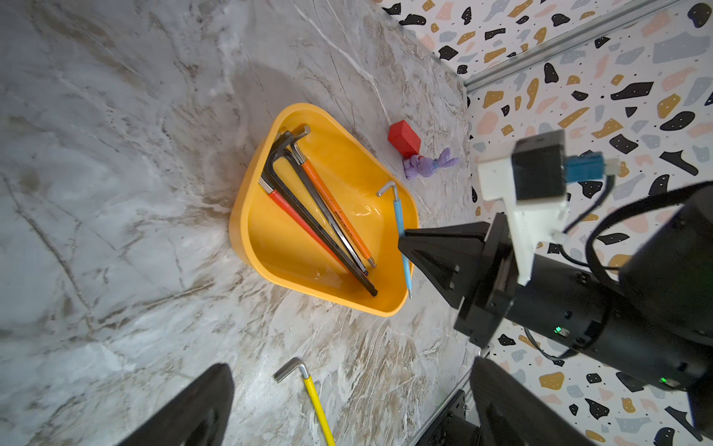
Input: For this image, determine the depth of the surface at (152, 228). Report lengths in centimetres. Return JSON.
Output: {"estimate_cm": 20}
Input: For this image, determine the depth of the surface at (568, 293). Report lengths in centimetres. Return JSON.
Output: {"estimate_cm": 18}
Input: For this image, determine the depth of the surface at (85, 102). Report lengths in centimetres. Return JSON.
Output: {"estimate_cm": 18}
